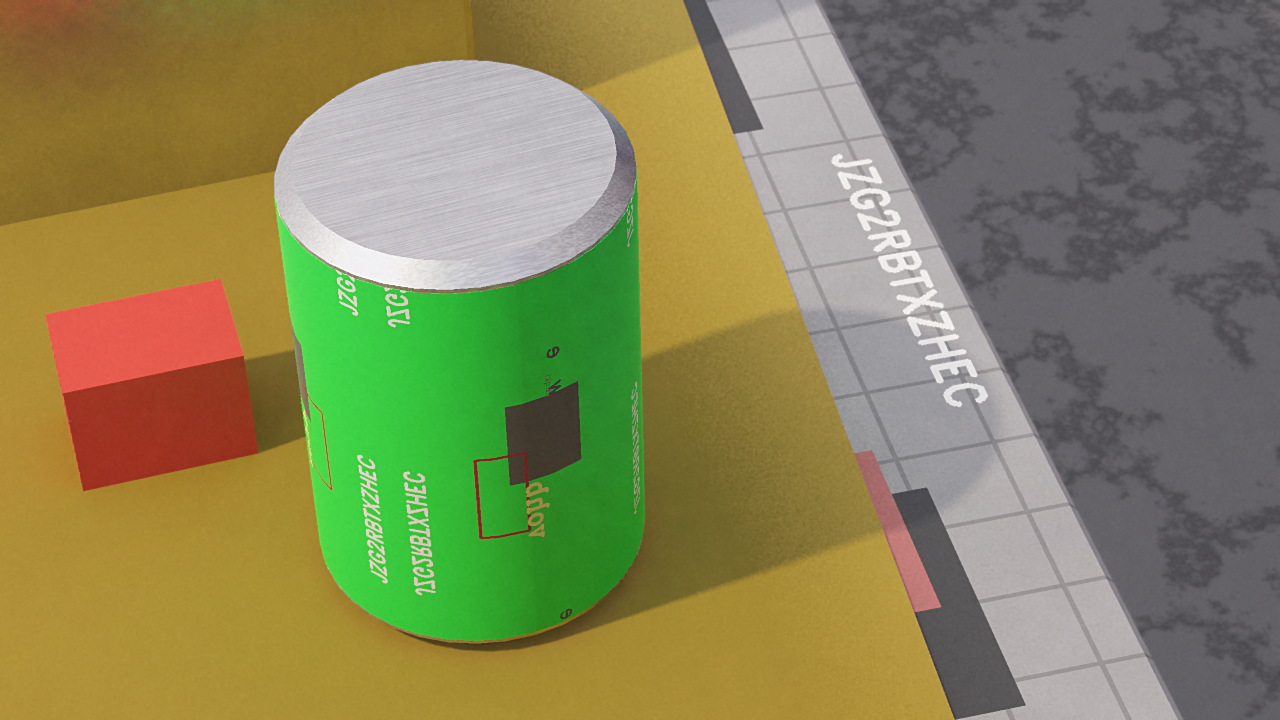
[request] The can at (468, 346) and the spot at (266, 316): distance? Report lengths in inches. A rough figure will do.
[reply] They're about 6 inches apart.
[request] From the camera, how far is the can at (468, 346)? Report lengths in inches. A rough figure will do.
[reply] It's 22 inches away.
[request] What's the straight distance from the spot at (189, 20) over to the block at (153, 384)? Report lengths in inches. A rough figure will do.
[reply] It comes to 4 inches.
